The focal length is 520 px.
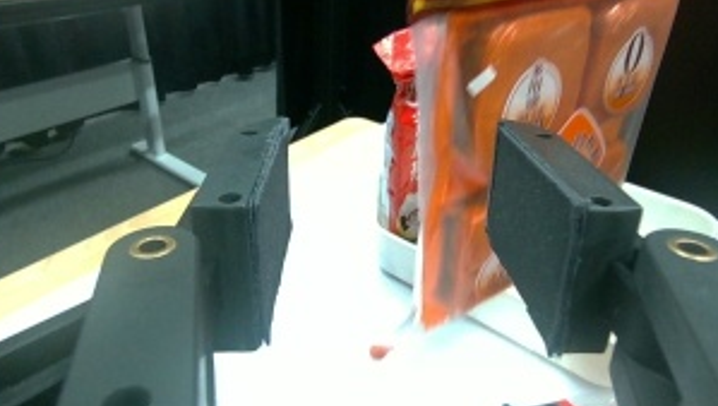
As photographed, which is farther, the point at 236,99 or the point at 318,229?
the point at 236,99

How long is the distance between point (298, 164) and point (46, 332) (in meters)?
0.575

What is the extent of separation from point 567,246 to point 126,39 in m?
2.378

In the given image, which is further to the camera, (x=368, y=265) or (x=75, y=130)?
(x=75, y=130)

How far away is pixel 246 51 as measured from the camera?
2.721 meters

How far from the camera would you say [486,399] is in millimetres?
354

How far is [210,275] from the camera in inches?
3.20

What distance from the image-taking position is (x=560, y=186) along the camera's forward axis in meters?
0.084

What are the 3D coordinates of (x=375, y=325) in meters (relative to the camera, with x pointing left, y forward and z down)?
(-0.013, 0.408, 0.095)

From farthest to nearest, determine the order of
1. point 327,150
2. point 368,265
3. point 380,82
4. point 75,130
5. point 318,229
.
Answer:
point 75,130 > point 380,82 > point 327,150 > point 318,229 > point 368,265

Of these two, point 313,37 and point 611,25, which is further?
point 313,37

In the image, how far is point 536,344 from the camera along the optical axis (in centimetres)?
37.5

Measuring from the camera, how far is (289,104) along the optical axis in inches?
65.58

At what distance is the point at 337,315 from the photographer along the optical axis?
41.4cm

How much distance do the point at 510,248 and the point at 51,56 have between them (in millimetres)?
2235

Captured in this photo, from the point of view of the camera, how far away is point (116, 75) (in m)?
1.758

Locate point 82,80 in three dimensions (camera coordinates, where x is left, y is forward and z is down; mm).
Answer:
(903, 1681, -401)

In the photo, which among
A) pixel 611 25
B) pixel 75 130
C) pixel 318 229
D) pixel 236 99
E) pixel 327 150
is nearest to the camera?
pixel 611 25

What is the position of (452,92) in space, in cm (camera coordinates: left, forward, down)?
(-3.3, 18.2, -3.9)

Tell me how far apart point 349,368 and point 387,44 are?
228 mm

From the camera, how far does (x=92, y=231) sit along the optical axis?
159.5 centimetres

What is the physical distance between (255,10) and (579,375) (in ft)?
8.712

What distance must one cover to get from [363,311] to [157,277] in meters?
0.363
